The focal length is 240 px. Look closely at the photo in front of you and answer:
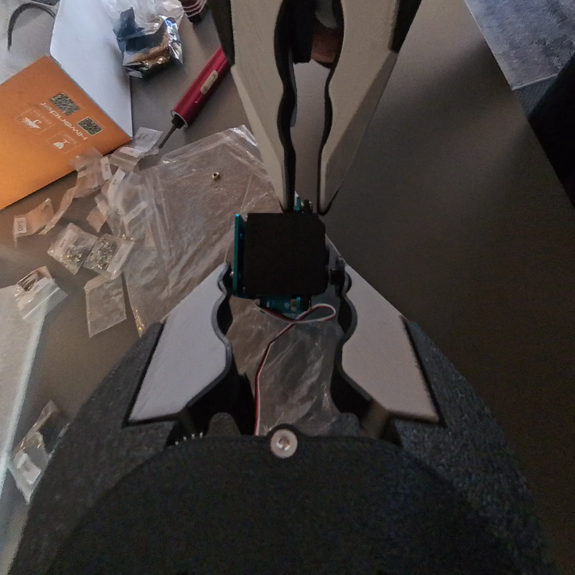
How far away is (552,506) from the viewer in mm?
114

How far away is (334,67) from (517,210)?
14.9 centimetres

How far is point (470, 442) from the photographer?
0.056 m

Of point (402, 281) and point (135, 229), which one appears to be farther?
point (135, 229)

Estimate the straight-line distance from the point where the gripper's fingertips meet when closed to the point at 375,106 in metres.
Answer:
0.088

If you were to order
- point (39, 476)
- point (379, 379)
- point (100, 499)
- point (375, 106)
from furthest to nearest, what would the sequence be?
point (39, 476), point (375, 106), point (379, 379), point (100, 499)

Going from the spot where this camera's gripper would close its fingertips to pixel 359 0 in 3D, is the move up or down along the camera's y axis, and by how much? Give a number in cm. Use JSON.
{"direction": "up", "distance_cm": 8.7}

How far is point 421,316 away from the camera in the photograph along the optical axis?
6.04 inches

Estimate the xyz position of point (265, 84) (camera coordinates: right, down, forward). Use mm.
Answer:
(-9, -86, 102)

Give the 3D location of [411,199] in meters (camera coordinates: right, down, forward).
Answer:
(0.092, -0.065, 0.178)

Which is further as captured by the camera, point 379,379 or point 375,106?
point 375,106

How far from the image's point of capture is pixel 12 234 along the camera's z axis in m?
0.296

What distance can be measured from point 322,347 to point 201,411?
0.357 ft

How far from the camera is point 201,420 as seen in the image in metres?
0.066

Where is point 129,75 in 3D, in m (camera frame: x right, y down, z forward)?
(-0.219, -0.295, 0.334)

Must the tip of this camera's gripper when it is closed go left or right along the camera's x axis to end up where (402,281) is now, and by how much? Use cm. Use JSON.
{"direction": "right", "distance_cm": 7.7}

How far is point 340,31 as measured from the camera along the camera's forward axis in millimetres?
95

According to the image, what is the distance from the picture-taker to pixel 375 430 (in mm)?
66

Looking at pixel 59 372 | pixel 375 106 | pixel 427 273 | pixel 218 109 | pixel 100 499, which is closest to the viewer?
pixel 100 499

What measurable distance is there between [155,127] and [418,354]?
35.7cm

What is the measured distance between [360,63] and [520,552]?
0.141 meters

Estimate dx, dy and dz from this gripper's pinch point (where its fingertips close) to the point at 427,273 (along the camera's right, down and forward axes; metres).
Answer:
(0.093, 0.005, 0.007)

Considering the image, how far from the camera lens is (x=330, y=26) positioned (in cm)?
13.0

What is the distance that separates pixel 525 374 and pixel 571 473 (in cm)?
4.5

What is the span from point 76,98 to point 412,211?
33.1 centimetres

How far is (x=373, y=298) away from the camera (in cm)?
10.3
